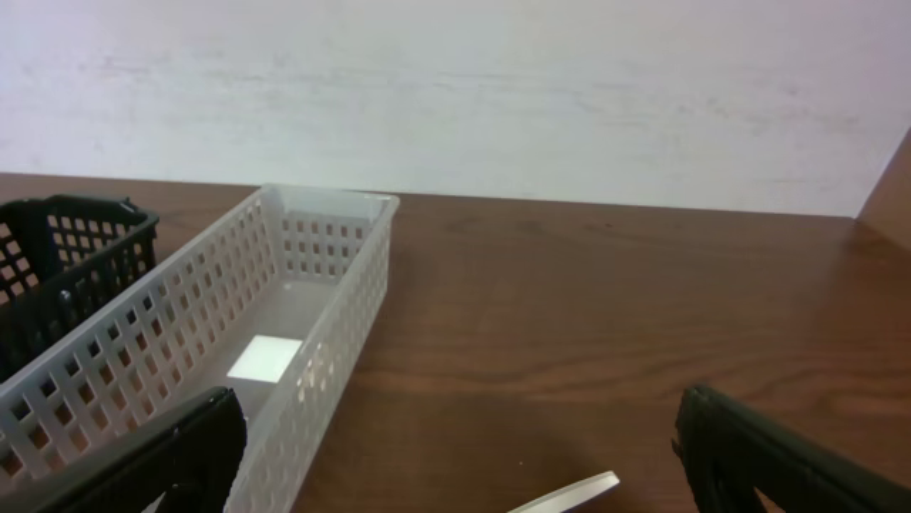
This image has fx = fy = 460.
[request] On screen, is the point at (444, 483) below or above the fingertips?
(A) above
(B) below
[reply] B
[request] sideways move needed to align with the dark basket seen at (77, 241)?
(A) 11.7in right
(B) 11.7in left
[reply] B
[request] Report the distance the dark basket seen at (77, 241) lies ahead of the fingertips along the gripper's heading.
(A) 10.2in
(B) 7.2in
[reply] A
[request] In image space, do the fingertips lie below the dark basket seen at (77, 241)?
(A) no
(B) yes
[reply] B
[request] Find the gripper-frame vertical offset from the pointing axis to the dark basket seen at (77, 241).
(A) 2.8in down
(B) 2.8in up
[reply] A
